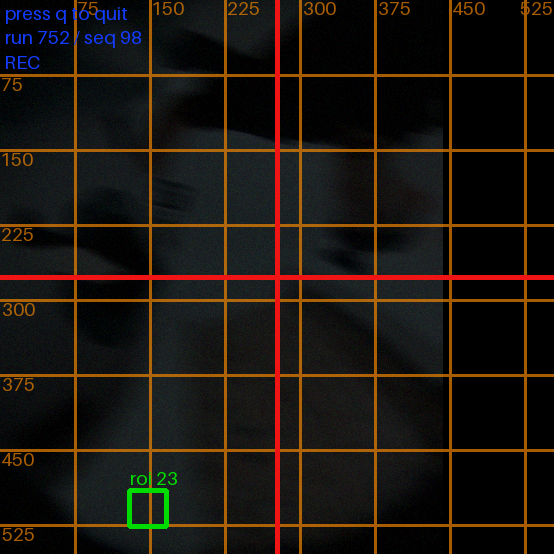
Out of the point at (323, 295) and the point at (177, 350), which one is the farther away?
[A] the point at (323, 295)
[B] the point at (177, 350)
[A] the point at (323, 295)
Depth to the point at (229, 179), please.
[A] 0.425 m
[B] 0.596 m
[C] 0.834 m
[B] 0.596 m
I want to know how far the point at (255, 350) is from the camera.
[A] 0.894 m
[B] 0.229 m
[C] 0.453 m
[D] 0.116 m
[C] 0.453 m
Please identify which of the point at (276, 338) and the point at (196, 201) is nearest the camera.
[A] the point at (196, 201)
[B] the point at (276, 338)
[B] the point at (276, 338)
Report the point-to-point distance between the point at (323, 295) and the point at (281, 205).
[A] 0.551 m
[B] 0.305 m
[A] 0.551 m
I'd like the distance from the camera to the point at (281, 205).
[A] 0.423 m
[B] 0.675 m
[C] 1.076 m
[B] 0.675 m
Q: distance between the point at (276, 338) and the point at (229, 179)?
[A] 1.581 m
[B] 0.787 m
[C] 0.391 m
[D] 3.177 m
[B] 0.787 m
